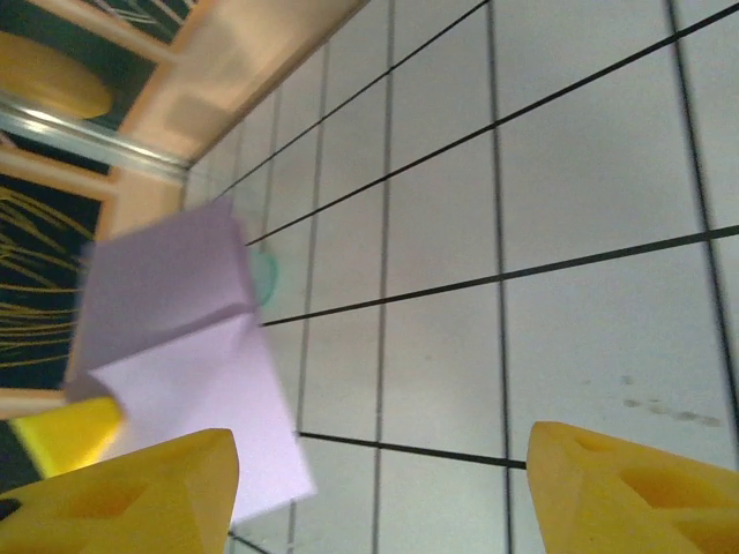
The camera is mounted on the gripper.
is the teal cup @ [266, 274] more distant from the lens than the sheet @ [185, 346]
Yep
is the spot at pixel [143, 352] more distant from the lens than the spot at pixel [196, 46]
Nope
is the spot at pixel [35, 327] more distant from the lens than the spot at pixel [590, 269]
Yep
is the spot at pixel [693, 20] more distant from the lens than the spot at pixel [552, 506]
Yep
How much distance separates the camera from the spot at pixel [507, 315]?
25.2 centimeters
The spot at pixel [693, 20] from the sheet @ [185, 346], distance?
28.3 centimeters
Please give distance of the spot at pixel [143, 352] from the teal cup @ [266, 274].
23.8 centimeters
